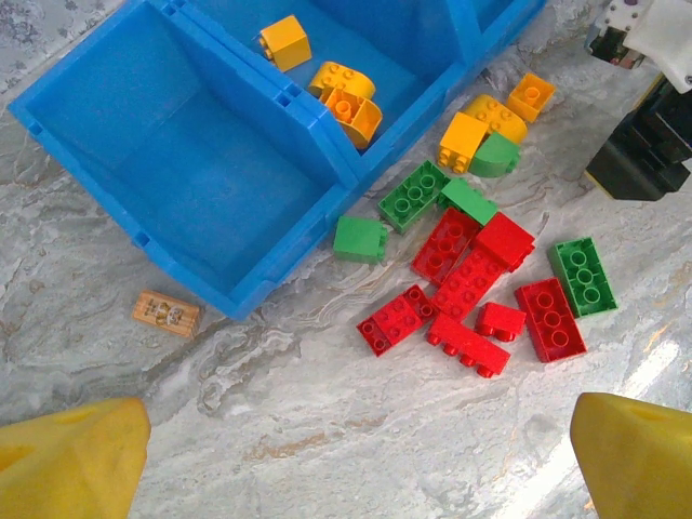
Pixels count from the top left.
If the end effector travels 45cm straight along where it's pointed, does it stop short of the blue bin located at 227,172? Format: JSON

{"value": false}

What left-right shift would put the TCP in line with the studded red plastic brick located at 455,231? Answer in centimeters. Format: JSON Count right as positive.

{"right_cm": 8.7}

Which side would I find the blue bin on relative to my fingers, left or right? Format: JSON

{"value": "left"}

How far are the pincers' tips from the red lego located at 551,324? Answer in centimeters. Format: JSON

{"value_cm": 30.2}

